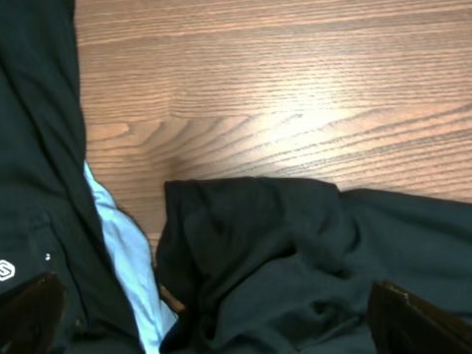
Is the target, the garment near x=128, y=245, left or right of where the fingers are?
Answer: Left
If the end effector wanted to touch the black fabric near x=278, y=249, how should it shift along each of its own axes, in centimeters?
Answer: 6.7 centimeters to the right, 15.2 centimeters down and 20.9 centimeters forward
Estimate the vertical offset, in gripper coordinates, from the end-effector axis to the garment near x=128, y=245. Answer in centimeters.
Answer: 14.9 centimeters down
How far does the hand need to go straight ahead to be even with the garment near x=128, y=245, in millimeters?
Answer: 211 millimeters
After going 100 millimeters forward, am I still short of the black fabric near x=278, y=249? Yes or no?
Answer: Yes
